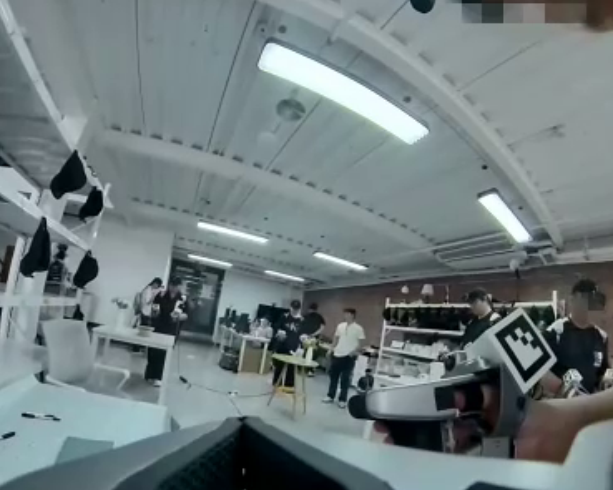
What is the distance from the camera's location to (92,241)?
4.827 feet

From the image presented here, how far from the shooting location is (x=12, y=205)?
0.621m

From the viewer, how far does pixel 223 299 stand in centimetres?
470.2

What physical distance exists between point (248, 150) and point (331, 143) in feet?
2.878

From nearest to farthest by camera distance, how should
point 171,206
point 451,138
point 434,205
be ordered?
1. point 451,138
2. point 434,205
3. point 171,206

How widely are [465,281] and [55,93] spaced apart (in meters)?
5.787

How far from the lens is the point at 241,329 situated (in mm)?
4568

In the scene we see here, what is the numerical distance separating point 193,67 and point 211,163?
1.138 m

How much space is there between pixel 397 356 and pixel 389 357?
0.172m

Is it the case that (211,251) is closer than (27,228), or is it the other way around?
(27,228)

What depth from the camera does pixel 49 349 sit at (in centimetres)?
83.0

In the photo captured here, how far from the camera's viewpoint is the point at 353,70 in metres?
1.671

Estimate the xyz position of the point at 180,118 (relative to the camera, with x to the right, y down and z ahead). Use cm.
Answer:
(-115.5, -129.3, 217.2)

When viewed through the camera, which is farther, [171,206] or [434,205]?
[171,206]

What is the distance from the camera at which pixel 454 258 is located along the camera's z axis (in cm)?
405.8

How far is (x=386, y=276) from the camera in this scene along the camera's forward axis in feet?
17.110

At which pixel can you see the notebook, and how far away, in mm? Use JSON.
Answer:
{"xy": [80, 449], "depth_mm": 359}

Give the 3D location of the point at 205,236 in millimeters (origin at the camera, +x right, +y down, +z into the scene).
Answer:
(-1903, -198, 4524)
